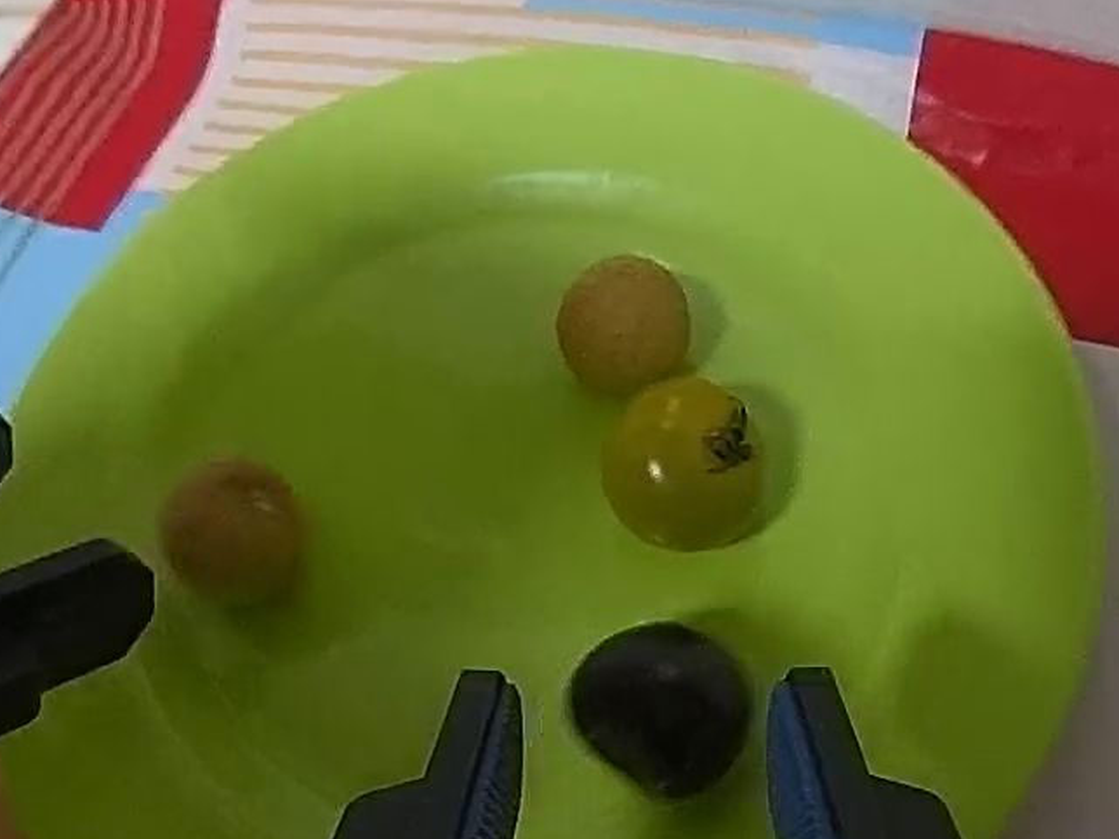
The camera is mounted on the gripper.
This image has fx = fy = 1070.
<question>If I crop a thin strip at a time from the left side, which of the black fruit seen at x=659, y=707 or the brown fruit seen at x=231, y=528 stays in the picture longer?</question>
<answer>The black fruit.</answer>
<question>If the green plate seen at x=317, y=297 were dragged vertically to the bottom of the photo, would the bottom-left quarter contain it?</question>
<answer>Yes.</answer>
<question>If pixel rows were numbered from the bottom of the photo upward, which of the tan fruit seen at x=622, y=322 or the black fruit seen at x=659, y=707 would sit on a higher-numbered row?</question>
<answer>The tan fruit.</answer>
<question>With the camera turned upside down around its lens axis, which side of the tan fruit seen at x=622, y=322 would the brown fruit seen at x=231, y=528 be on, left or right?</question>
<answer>Right.</answer>
